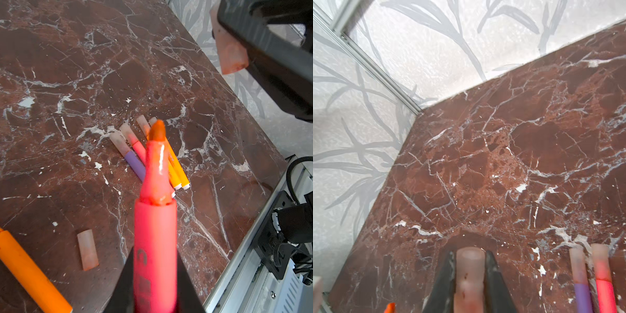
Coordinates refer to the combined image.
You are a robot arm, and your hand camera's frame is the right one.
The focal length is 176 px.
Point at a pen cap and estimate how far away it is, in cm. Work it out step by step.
Location: (469, 282)
Edge pixels: (456, 279), (484, 280)
Size in pixels = √((484 - 456)² + (280 - 279)²) = 28 px
Physical size ≈ 1.1 cm
Depth = focal length × physical size / size in pixels = 176 × 1.1 / 28 = 6.9 cm
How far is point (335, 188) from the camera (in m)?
0.610
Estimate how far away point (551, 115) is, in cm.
36.5
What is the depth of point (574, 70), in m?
0.392
